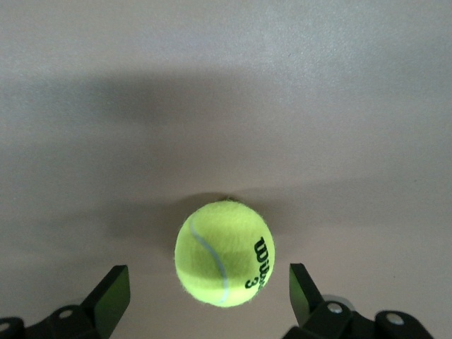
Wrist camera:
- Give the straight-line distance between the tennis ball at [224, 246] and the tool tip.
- approx 2.0 cm
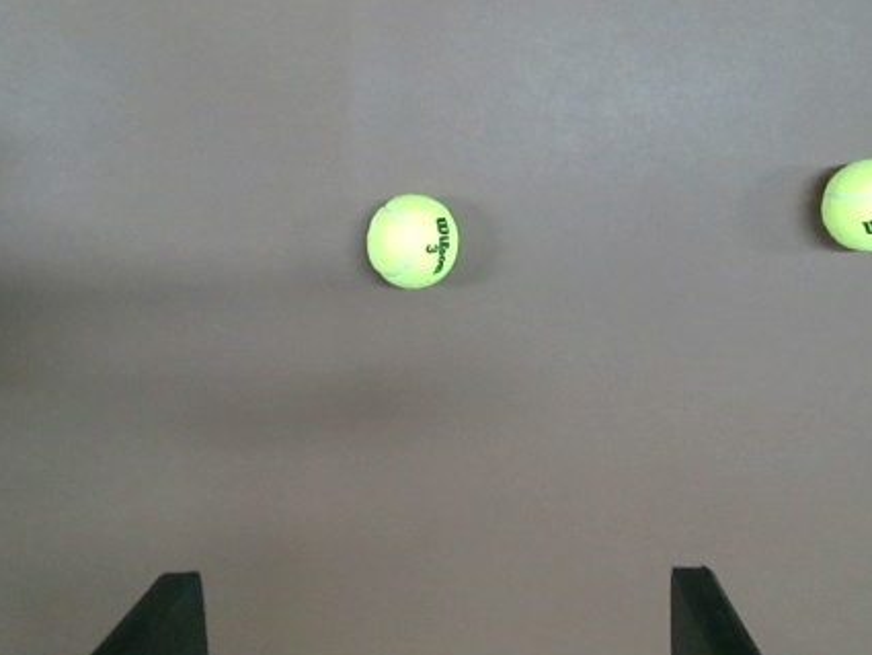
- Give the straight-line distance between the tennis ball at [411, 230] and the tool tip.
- approx 40.9 cm
